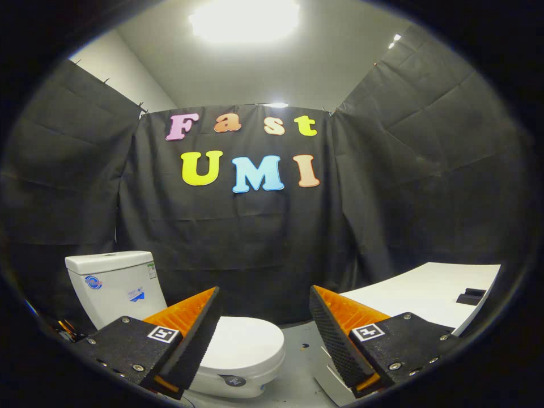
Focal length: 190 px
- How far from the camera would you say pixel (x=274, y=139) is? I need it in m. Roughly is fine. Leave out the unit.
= 1.39
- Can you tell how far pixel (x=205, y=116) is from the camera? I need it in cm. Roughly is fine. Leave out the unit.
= 136
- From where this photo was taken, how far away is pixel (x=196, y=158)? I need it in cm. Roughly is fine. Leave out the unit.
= 123
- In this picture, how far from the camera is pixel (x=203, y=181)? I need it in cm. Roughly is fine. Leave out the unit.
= 120
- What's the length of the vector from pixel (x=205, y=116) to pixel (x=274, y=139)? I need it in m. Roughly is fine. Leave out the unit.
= 0.65
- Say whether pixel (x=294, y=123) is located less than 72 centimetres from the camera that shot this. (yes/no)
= no
